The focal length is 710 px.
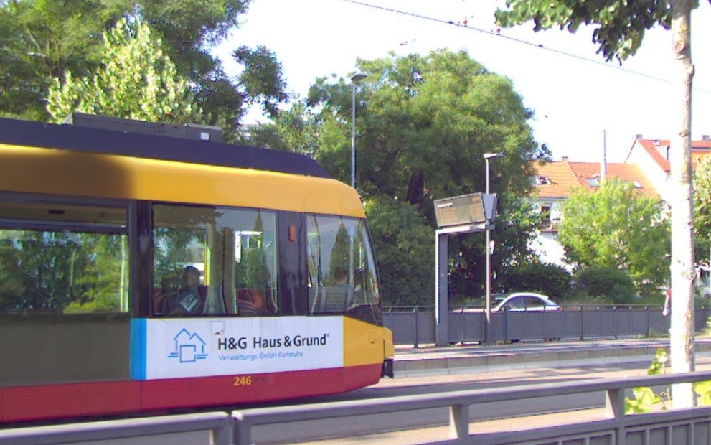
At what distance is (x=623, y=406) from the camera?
936 centimetres

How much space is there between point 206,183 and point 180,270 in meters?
1.02

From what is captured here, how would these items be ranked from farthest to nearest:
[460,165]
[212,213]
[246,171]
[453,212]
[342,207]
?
[460,165] → [453,212] → [212,213] → [342,207] → [246,171]

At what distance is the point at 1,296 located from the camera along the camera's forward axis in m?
7.10

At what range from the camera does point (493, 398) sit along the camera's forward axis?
32.6 feet

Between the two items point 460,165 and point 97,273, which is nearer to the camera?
point 97,273

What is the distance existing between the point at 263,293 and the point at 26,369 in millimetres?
4408

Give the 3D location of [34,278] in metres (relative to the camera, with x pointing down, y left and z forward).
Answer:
(0.56, 3.34, 7.20)

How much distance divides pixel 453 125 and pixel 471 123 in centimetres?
64

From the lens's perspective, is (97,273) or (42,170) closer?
(42,170)

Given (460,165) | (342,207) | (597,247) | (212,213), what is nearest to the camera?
(342,207)

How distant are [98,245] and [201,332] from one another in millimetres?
2822

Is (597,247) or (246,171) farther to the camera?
(597,247)

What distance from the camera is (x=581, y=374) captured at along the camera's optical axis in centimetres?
1277

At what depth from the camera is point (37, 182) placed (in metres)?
7.28

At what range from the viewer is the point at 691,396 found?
10369mm

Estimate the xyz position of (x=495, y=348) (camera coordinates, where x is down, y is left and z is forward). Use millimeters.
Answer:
(2454, -2817, 14299)

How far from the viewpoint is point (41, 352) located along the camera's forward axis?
703cm

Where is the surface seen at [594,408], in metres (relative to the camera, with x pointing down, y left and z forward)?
(2.33, -3.11, 9.22)

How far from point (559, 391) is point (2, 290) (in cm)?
780

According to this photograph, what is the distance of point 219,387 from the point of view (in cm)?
802

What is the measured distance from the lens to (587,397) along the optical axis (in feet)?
33.2

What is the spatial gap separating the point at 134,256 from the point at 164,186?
2.70ft
